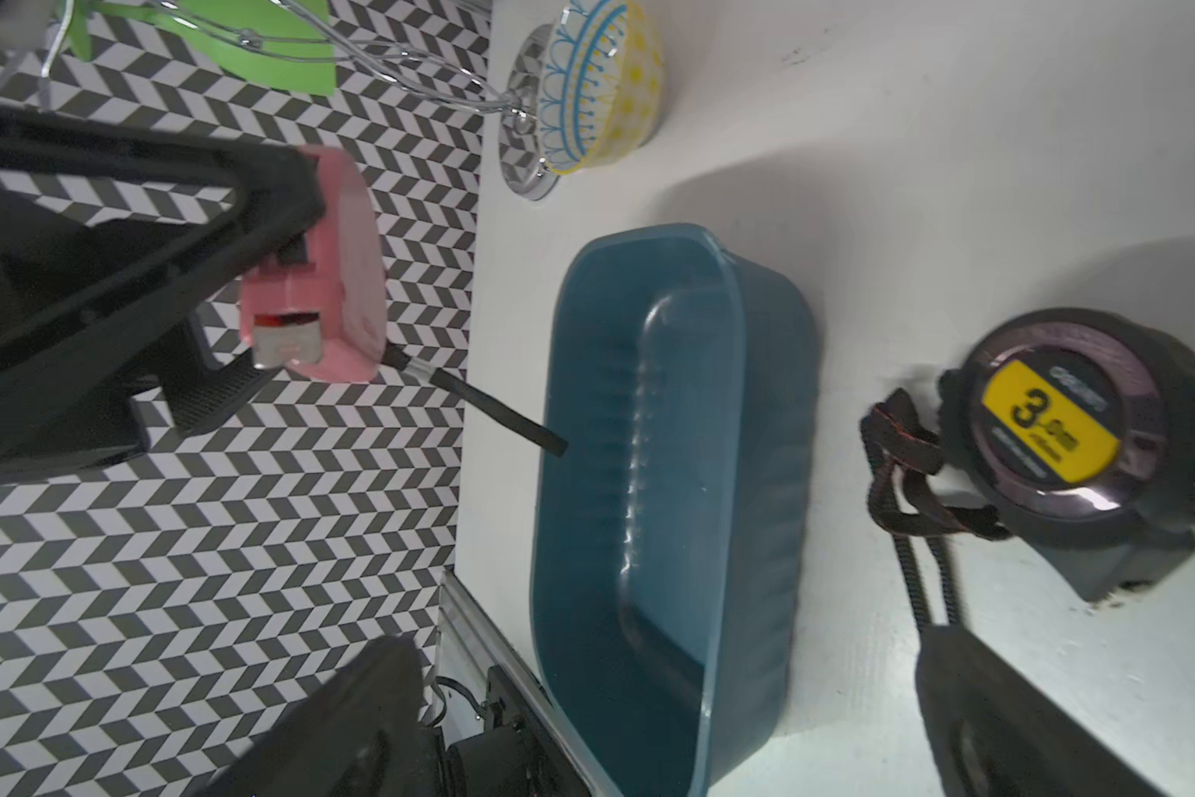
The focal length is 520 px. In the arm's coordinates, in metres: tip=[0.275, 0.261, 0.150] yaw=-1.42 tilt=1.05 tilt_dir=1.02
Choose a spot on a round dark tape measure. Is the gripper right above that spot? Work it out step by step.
Round dark tape measure: at (1087, 421)
Going straight down, the gripper lands at: (976, 544)
Gap right in the picture ≈ 0.041 m
Gap up in the picture ≈ 0.038 m
Picture right, in the arm's axes = (cos(yaw), sin(yaw)) = (cos(-1.42), sin(-1.42)) = (0.150, -0.989)
Picture up, in the arm's axes = (-sin(yaw), cos(yaw)) = (0.989, 0.150)
Move = gap right · picture right + gap up · picture up = 0.041 · (0.150, -0.989) + 0.038 · (0.989, 0.150) = (0.044, -0.035) m
Goal = tip + move = (0.275, 0.261) + (0.044, -0.035) = (0.319, 0.226) m
Length of the move = √(0.044² + (-0.035)²) = 0.056 m
Lined up (within 0.02 m)? 0.056 ≥ 0.02, so no
